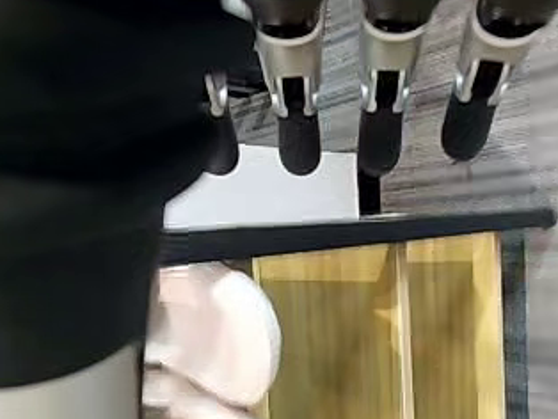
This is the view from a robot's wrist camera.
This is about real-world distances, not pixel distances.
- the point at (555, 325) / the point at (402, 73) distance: 60.1 centimetres
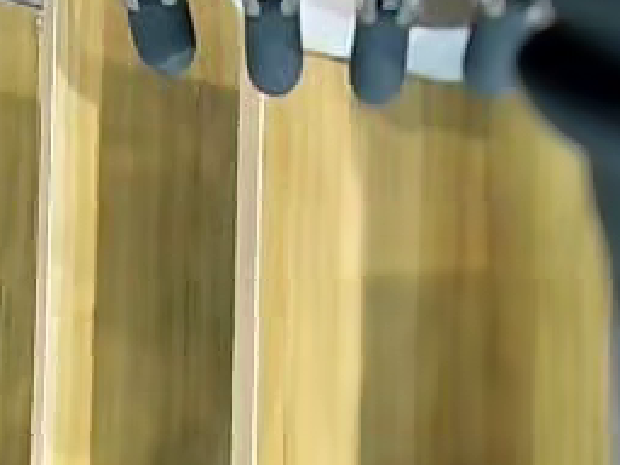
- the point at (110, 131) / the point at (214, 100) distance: 8.3 centimetres
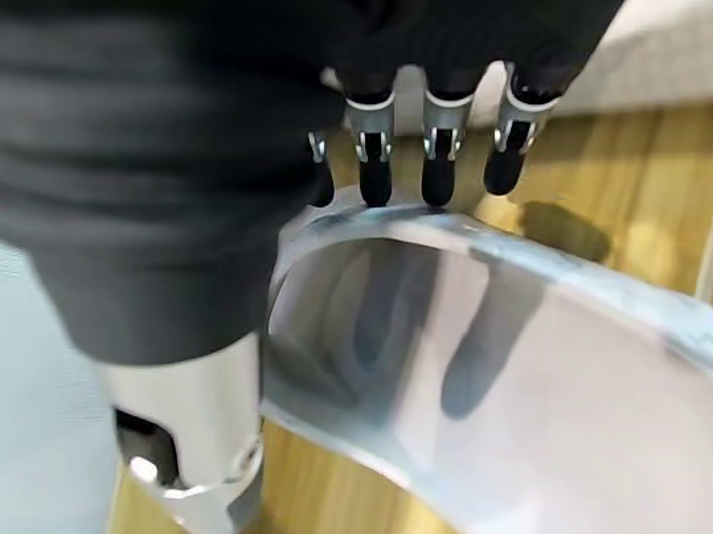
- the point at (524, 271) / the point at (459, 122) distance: 5.2 centimetres
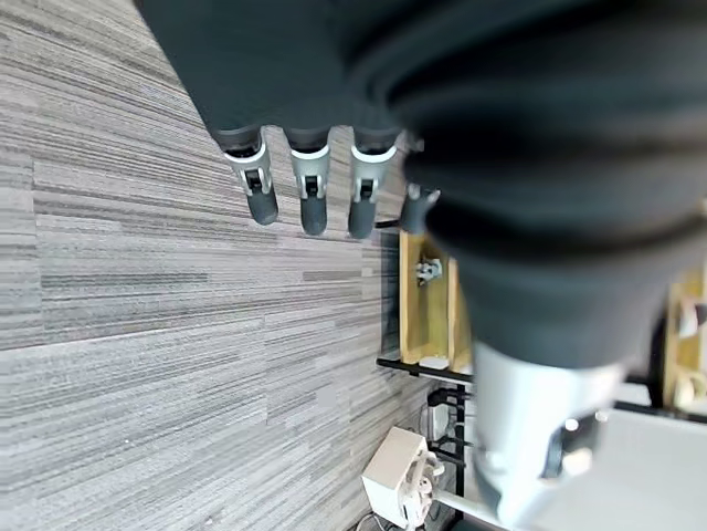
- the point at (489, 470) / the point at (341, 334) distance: 105.3 centimetres
